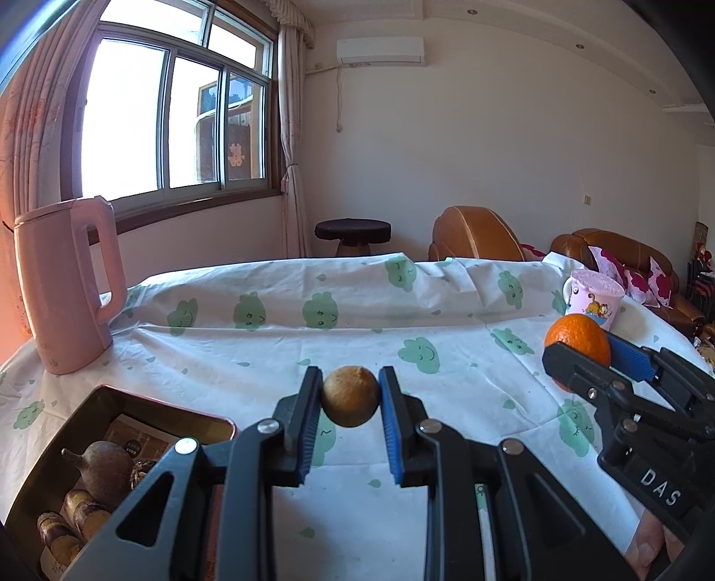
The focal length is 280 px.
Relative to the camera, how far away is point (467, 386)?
23.2cm

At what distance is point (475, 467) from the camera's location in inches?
2.45

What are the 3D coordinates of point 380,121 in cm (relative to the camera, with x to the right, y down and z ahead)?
(27.0, -160.2, 197.8)

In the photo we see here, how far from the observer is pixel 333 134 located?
6.881 ft

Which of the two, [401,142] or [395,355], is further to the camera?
[401,142]

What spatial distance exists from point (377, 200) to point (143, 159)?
1875mm

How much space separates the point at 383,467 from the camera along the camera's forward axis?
0.162m

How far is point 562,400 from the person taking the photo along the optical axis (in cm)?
19.3

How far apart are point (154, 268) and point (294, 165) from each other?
4.791 feet

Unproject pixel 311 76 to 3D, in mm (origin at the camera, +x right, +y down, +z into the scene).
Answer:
(-359, -2135, 1855)

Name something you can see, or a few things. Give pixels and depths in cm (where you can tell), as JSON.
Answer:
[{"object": "open tin tray", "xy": [134, 400], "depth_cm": 14.7}, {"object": "small brown round fruit", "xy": [351, 396], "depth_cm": 9.9}, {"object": "worktop", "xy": [268, 349], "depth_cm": 28.5}, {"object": "brown sofa", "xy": [626, 259]}, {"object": "pink kettle", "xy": [67, 286]}]

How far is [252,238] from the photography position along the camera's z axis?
181.6 centimetres

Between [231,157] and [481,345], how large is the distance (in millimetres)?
1961

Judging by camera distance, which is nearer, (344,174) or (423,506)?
(423,506)

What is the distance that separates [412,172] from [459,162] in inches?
16.94

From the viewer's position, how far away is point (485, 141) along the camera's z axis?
1.845 meters

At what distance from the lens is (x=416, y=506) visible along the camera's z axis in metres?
0.133

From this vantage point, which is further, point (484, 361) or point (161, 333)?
point (161, 333)
